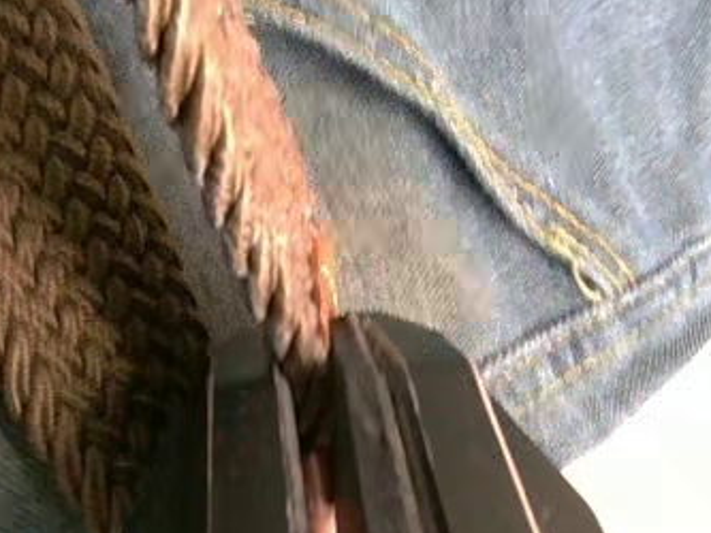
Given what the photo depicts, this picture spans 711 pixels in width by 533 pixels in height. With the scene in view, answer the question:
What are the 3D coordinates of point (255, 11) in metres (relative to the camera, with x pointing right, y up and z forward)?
(-0.014, 0.036, 0.123)

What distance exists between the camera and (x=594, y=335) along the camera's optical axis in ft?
0.580

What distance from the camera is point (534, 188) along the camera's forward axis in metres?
0.167

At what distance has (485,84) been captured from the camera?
16.0 cm

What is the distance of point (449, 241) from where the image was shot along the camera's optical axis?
150 millimetres

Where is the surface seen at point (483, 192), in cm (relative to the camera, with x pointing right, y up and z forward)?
(2.3, 1.3, 15.7)

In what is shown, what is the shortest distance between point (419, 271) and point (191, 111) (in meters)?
0.072

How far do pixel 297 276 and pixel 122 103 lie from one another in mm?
32

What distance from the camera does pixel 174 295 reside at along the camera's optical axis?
9.6 centimetres

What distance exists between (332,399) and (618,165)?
122 mm

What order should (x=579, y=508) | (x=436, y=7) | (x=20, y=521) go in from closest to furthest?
(x=579, y=508), (x=20, y=521), (x=436, y=7)

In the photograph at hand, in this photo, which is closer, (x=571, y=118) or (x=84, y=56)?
(x=84, y=56)

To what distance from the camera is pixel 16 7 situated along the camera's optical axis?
0.297 ft

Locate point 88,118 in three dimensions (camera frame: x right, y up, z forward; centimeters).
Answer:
(-3.0, 1.7, 9.4)

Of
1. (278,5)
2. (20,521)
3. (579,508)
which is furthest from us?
(278,5)

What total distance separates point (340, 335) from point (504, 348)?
77mm

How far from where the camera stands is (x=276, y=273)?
8.4 centimetres

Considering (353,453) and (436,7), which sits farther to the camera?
(436,7)

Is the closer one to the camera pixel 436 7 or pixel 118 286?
pixel 118 286

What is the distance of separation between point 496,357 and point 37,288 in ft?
0.302

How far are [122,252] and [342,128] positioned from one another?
0.052 meters

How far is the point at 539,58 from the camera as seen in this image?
0.171 meters

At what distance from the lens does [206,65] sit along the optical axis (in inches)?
3.14
